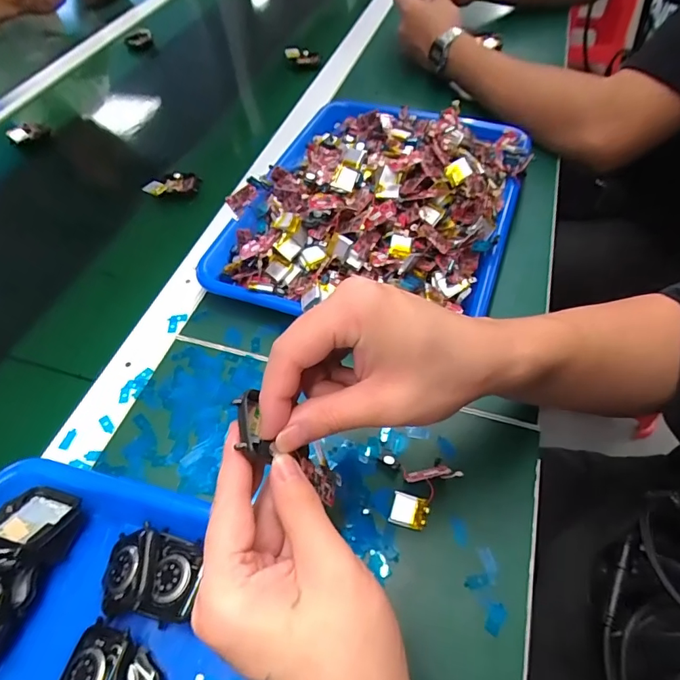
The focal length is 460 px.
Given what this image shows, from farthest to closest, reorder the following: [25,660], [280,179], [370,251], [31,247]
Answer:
[31,247]
[280,179]
[370,251]
[25,660]

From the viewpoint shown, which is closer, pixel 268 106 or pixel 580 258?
pixel 580 258

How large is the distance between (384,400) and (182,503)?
0.16m

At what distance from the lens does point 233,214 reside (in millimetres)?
445

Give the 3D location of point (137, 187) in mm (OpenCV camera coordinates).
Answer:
(-528, -398, 1213)

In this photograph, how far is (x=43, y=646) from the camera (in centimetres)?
27.2

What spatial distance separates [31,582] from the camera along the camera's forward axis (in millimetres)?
270

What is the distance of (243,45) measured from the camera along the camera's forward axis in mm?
1263

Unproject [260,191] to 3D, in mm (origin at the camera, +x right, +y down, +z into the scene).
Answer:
(-77, -144, 450)

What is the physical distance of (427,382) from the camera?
21.7 centimetres

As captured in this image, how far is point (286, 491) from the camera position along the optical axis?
0.22 meters

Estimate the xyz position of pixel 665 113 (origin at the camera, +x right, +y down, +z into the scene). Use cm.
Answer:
(32.2, -22.4, 45.9)

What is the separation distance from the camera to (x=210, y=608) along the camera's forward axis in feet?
0.58

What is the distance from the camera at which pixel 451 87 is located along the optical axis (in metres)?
0.64

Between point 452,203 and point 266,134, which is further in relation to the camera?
point 266,134

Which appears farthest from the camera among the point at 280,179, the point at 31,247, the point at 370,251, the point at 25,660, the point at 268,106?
the point at 268,106

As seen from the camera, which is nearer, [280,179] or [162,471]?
[162,471]

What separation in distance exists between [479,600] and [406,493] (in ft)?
0.24

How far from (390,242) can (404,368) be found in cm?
21.2

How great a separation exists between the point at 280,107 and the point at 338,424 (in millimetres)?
1342

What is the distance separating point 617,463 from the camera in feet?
1.59

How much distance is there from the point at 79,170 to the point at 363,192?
1.05 m

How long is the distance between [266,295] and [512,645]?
0.29 meters
